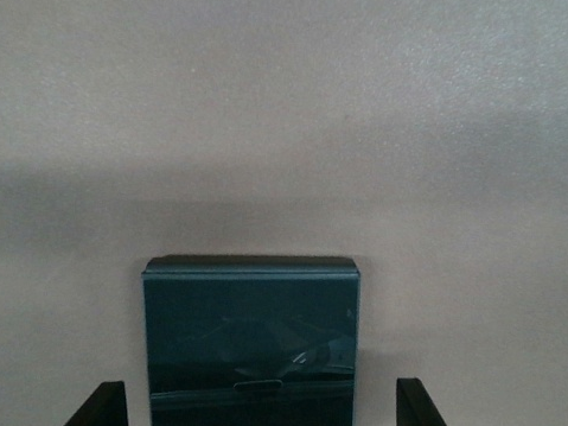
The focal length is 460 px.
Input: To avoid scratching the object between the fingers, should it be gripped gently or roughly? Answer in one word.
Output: Gently
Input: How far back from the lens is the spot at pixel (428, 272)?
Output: 16.5 cm.
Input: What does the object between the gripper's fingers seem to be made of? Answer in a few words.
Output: Shiny plastic or glass
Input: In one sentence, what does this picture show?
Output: A glossy, dark teal, box-like object sits on a plain greyish surface, with the tips of two black gripper fingers at the bottom edge.
